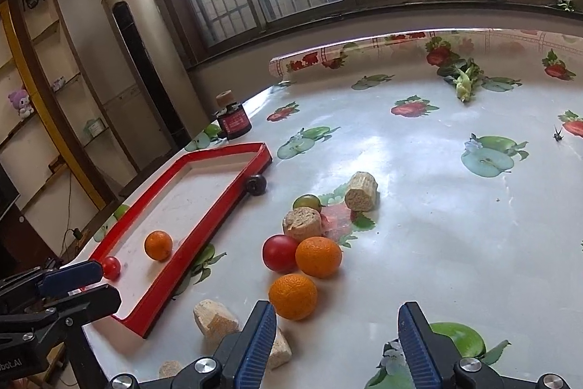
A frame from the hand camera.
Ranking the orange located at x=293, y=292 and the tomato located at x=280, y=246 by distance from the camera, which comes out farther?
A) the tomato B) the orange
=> A
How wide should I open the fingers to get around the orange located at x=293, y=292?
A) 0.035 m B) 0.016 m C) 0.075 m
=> A
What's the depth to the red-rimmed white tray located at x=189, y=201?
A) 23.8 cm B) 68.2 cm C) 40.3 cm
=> C
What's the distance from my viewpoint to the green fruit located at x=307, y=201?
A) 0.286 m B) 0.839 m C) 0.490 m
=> A
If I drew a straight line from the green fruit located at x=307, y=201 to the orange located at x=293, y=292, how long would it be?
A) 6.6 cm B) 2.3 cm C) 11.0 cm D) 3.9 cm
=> C
